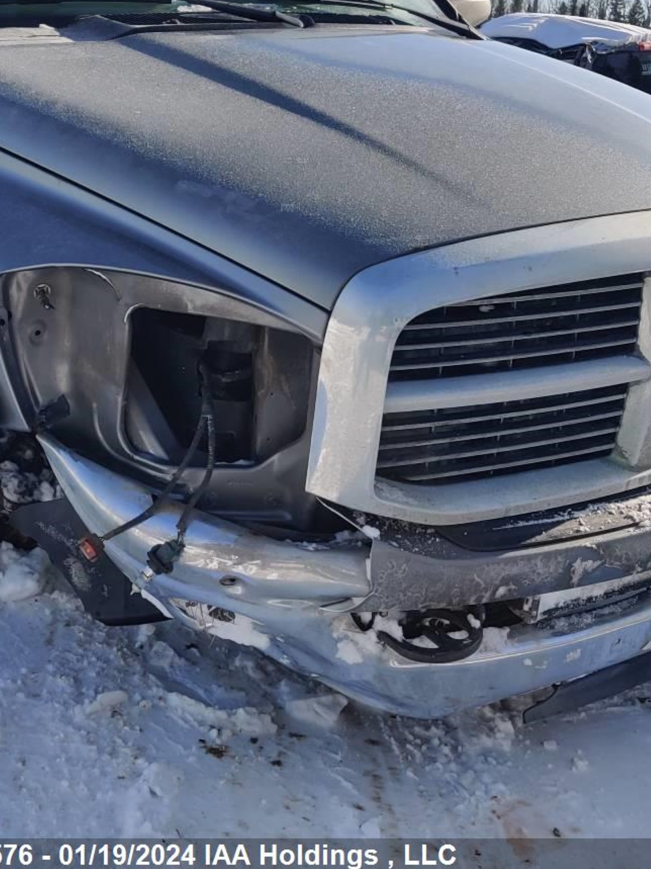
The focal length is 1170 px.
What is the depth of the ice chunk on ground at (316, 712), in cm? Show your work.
Endpoints: (285, 704), (348, 703)
Actual size ≈ 13.3 cm
Size in pixels = sqrt((348 - 285)^2 + (704 - 703)^2) = 63 px
Distance from the camera = focal length * actual size / size in pixels = 1170 * 13.3 / 63 = 247.0 cm
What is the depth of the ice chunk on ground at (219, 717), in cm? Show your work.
Endpoints: (165, 705), (277, 727)
Actual size ≈ 23.4 cm
Size in pixels = sqrt((277 - 165)^2 + (727 - 705)^2) = 114 px
Distance from the camera = focal length * actual size / size in pixels = 1170 * 23.4 / 114 = 240.2 cm
